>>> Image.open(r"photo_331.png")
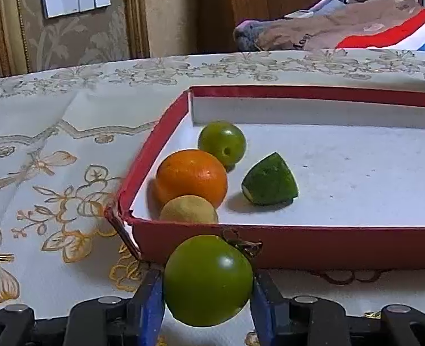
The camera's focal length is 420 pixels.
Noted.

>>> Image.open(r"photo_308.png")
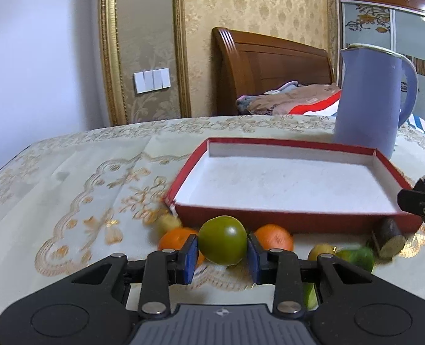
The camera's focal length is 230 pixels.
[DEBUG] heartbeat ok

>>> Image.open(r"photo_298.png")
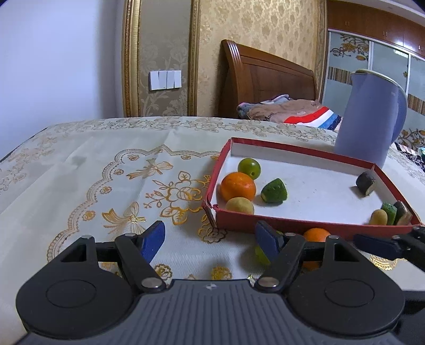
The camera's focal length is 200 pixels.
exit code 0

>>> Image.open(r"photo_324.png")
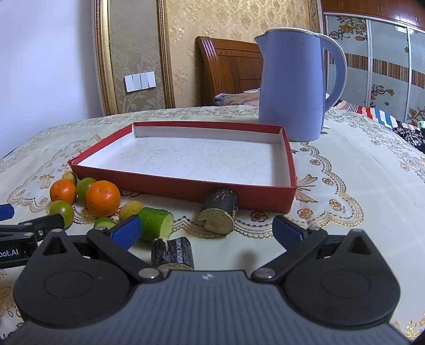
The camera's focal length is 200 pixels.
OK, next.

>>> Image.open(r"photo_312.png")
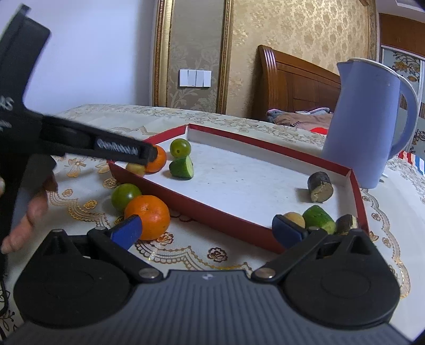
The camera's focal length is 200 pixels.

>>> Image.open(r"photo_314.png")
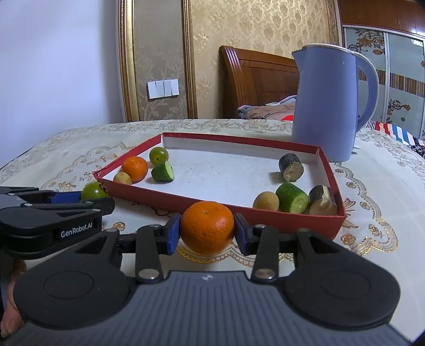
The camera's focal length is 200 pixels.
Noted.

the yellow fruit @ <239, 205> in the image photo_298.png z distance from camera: 203 millimetres.
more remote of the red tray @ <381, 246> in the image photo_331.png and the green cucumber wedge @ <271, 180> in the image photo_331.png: The green cucumber wedge.
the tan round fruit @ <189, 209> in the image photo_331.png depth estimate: 219 millimetres.
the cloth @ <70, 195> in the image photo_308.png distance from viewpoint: 323 millimetres.
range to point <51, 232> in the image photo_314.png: 86 millimetres.
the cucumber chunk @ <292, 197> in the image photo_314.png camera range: 198 millimetres.
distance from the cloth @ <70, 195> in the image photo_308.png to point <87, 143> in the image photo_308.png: 252 millimetres.
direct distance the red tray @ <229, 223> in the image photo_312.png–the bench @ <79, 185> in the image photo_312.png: 210 millimetres.
